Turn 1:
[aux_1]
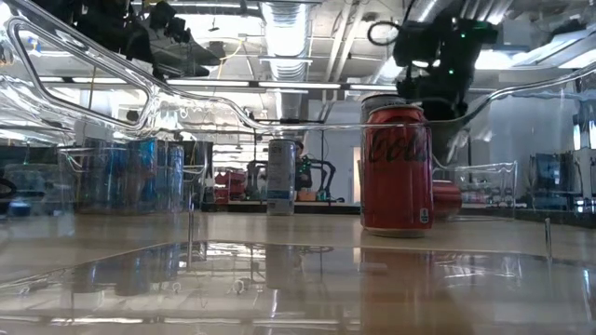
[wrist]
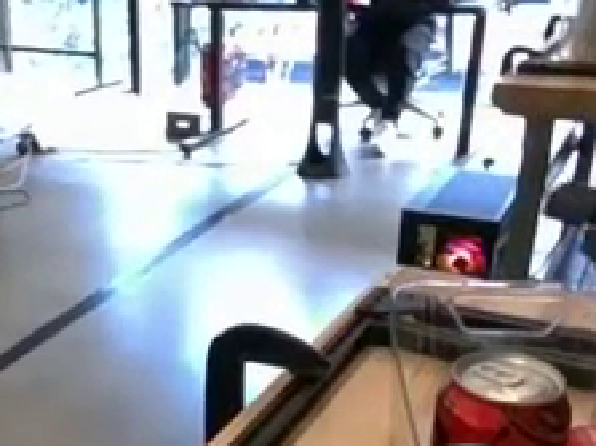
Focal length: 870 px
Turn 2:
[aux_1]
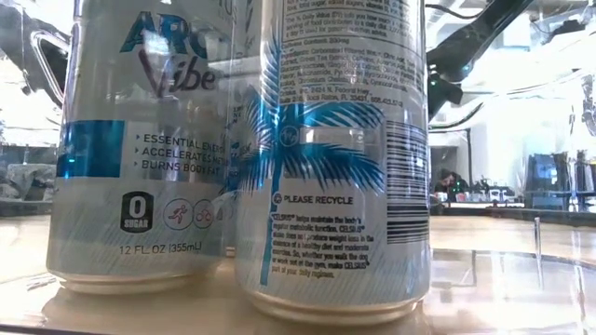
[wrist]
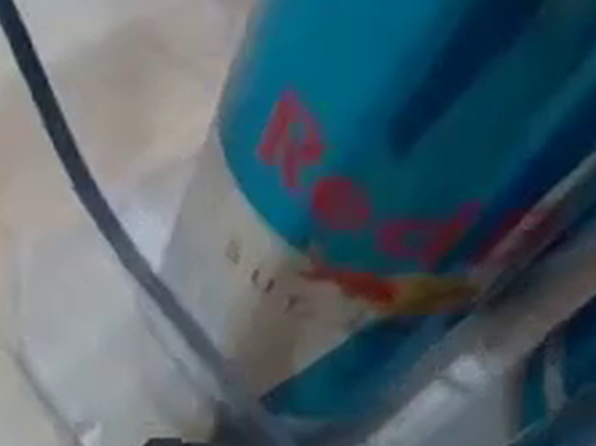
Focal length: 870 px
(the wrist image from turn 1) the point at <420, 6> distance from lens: 13.8 ft
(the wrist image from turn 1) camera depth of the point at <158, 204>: 12.5 ft
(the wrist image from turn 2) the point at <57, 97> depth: 0.7 ft
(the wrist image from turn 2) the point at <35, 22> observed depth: 0.8 ft
